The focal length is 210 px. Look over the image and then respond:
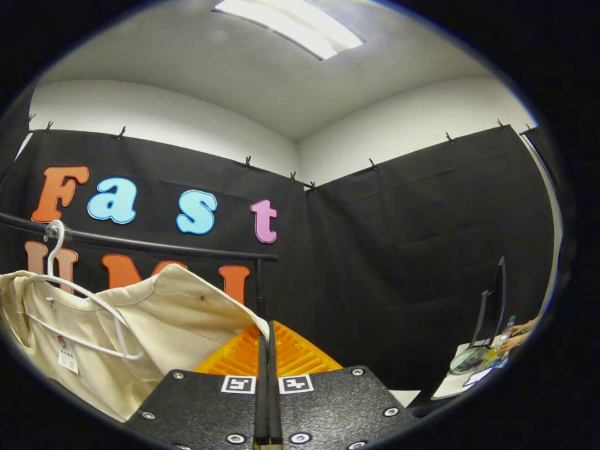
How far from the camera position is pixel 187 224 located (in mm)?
867

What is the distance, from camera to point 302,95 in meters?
1.953

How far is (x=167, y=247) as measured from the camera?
283 mm

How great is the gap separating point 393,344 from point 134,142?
196.5cm

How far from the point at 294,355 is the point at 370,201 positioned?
137.8cm

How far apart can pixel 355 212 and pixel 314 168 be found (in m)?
1.275

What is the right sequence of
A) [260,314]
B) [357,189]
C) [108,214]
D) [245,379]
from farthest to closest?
[357,189]
[108,214]
[260,314]
[245,379]

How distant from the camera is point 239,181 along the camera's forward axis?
3.878 ft

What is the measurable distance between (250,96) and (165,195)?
6.427ft

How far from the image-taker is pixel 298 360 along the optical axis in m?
0.084

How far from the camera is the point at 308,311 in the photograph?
1269 millimetres

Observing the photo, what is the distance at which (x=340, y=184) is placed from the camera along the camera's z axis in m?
1.565

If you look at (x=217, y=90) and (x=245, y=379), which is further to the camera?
(x=217, y=90)

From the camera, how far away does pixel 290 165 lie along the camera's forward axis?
2.714 m

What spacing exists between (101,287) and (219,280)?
593mm

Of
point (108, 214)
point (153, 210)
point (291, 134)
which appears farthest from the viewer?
point (291, 134)

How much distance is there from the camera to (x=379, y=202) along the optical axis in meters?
1.293

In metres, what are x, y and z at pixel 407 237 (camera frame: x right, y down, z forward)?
(0.658, 0.077, 1.093)

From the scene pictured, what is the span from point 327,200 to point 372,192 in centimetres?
37.9

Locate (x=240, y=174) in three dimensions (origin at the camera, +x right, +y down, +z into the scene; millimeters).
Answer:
(-376, -378, 1210)

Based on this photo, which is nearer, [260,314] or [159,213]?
[260,314]

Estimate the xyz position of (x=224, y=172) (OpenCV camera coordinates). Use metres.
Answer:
(-0.450, -0.368, 1.121)

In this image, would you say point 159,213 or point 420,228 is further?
point 420,228
